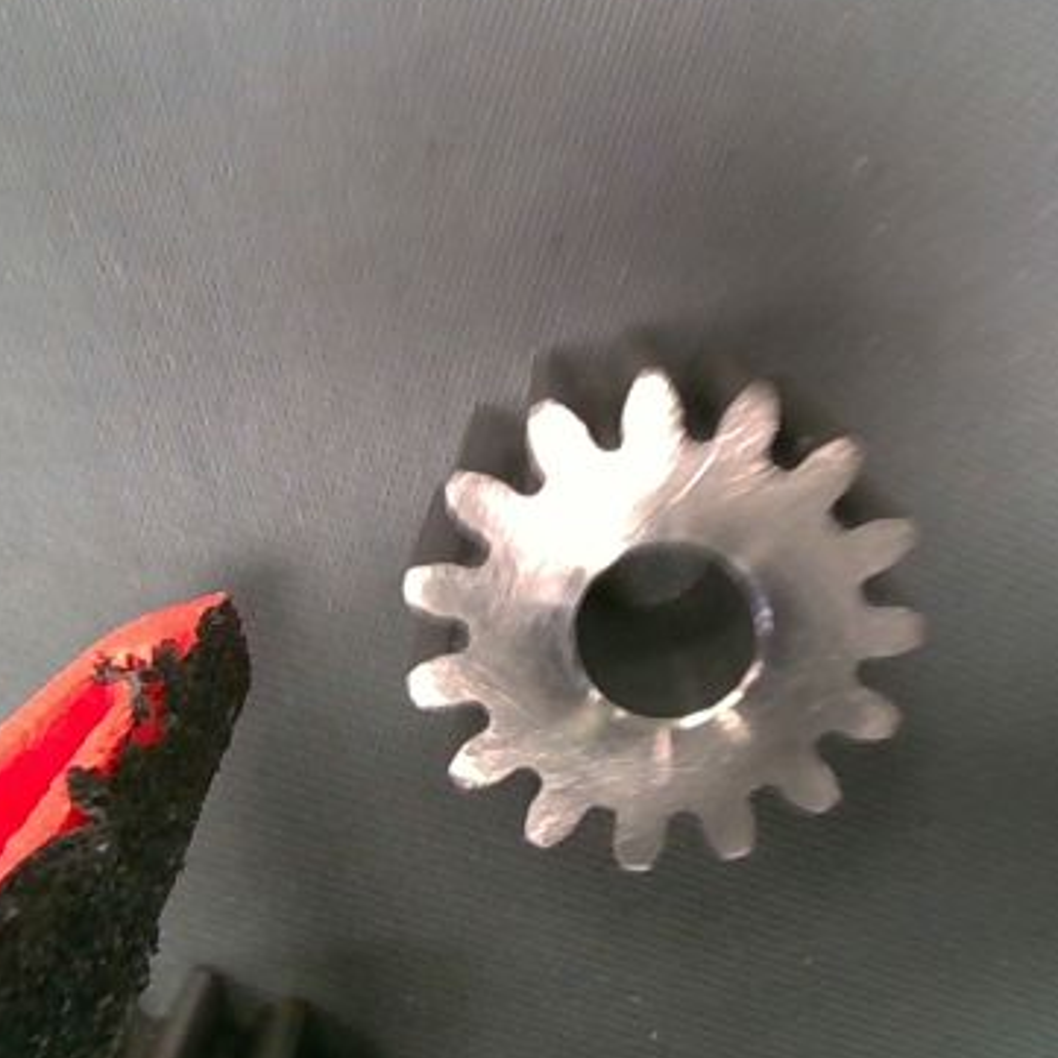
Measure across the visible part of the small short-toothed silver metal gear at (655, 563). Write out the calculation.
Physical size ~ 3.6 cm
Opposite edges: (638, 380), (680, 812)
Size in pixels = sqrt((680 - 638)**2 + (812 - 380)**2) = 434 px
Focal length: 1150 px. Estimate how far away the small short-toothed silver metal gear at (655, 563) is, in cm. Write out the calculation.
Distance from the camera = focal length * physical size / size in pixels = 1150 * 3.6 / 434 = 9.5 cm
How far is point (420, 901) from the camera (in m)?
0.123
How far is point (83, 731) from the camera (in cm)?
7.9
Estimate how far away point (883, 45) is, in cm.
11.1
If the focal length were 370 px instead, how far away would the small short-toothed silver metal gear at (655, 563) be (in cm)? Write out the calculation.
Distance from the camera = focal length * physical size / size in pixels = 370 * 3.6 / 434 = 3.1 cm
